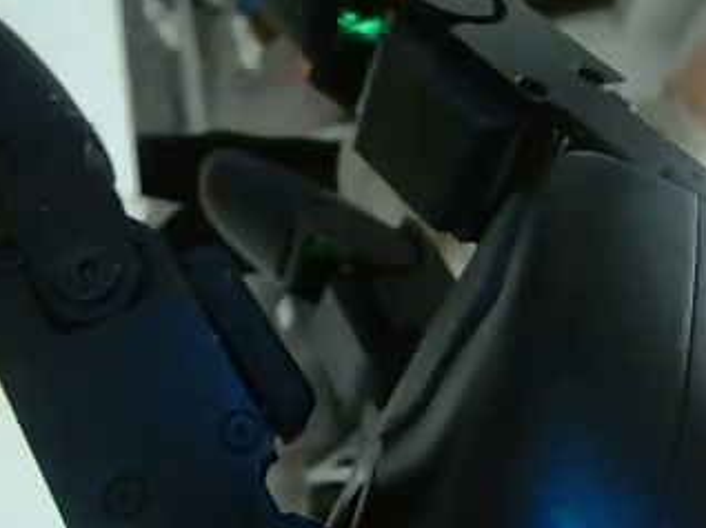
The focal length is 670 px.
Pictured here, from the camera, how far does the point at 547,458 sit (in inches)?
2.27

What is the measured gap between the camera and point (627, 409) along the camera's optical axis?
0.197 feet

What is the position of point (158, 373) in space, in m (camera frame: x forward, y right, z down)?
(0.075, -0.022, 0.012)

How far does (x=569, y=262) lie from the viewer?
2.68 inches

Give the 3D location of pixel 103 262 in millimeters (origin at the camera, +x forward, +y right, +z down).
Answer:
(79, -29, 0)

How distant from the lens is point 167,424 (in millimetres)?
73

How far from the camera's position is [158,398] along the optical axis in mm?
74

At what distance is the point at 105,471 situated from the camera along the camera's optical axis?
0.237ft

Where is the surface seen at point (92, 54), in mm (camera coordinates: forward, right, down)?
(557, -212, -170)

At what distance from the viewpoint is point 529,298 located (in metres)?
0.07

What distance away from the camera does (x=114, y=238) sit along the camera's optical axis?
8.0cm

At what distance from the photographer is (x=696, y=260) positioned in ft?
0.24
